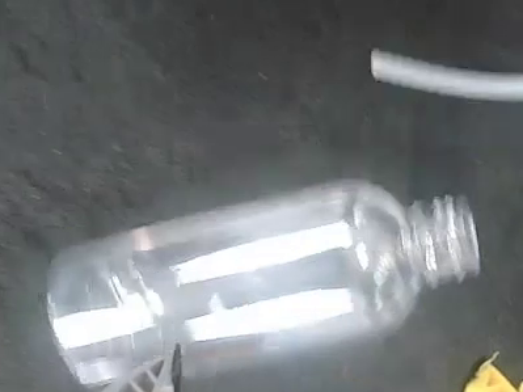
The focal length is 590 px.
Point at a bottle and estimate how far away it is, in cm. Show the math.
Pixel: (245, 285)
Edge pixels: (54, 328), (475, 232)
Size in pixels = √((475 - 54)² + (328 - 232)²) = 432 px
Physical size ≈ 14.6 cm
Distance from the camera = focal length × physical size / size in pixels = 590 × 14.6 / 432 = 19.9 cm
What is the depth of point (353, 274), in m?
0.19
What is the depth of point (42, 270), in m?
0.21
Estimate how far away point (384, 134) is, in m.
0.17
